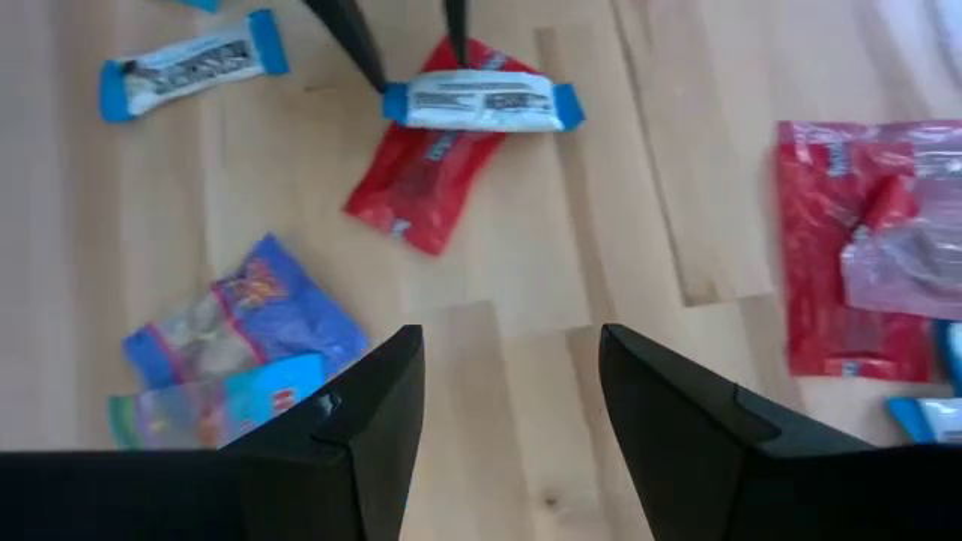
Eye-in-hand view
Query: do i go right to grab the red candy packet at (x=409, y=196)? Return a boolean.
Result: false
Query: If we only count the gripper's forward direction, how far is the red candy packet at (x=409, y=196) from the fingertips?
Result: 13.5 cm along the approach axis.
